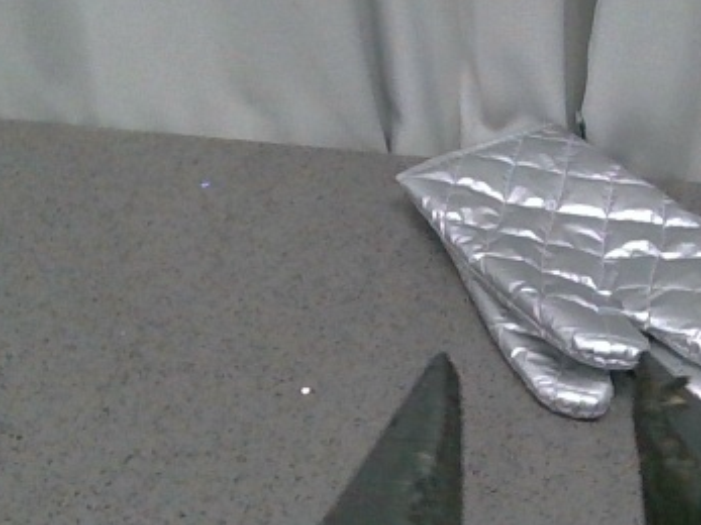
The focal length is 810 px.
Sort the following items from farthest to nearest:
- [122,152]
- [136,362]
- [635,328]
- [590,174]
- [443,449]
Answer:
[122,152]
[590,174]
[136,362]
[635,328]
[443,449]

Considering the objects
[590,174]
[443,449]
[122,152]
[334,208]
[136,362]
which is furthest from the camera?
[122,152]

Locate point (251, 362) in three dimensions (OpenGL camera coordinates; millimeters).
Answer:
(-55, -57, -478)

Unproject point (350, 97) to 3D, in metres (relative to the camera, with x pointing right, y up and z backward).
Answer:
(0.001, 0.129, -0.634)

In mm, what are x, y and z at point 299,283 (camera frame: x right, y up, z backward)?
(-31, -13, -532)

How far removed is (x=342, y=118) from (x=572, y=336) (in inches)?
11.89

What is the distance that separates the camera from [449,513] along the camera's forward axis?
81 millimetres

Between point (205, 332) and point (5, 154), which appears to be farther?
point (5, 154)

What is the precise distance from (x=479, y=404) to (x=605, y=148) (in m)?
0.259

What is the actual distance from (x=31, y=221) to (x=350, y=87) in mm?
248

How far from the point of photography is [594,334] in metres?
0.413

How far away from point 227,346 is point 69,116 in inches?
12.47

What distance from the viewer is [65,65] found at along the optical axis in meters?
0.670

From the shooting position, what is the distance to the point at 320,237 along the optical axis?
570mm

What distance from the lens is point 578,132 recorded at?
613mm

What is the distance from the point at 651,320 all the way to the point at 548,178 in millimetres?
147

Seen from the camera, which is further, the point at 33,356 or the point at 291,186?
the point at 291,186

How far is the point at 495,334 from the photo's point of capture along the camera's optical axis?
0.473 metres

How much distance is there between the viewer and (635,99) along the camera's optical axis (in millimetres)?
568

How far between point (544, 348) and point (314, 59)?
11.71 inches

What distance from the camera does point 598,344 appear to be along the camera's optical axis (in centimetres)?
40.9

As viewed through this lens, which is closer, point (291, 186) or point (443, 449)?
point (443, 449)

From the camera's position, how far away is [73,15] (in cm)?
64.1
